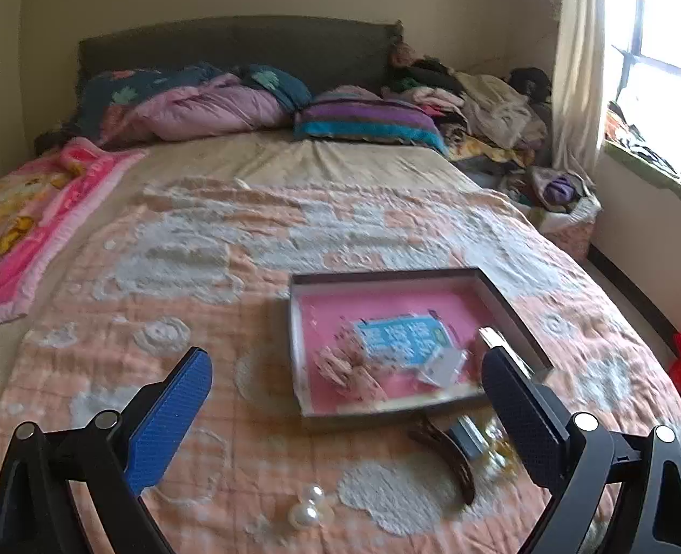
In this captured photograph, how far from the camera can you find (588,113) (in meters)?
1.308

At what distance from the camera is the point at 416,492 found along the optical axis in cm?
26.5

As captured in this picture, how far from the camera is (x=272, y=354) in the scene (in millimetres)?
388

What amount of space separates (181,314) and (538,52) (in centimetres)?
245.7

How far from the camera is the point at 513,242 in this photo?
0.671 metres

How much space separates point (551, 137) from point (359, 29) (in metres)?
1.366

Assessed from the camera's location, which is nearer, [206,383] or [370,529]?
[206,383]

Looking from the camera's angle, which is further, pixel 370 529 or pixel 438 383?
pixel 438 383

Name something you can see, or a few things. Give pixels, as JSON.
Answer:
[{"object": "pink blanket", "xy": [4, 235]}]

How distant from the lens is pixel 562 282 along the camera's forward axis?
1.825ft

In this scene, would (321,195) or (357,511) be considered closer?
(357,511)

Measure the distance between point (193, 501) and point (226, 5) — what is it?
7.926 ft

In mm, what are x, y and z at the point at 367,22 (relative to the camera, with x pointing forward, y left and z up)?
(1726, -175, 1675)

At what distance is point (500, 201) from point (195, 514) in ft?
3.054

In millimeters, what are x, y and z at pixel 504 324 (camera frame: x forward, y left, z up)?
(441, -238, -71)

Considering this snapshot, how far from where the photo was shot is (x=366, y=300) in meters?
0.481

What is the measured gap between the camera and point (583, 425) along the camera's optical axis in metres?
0.062

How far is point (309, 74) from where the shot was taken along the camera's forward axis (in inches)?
68.74
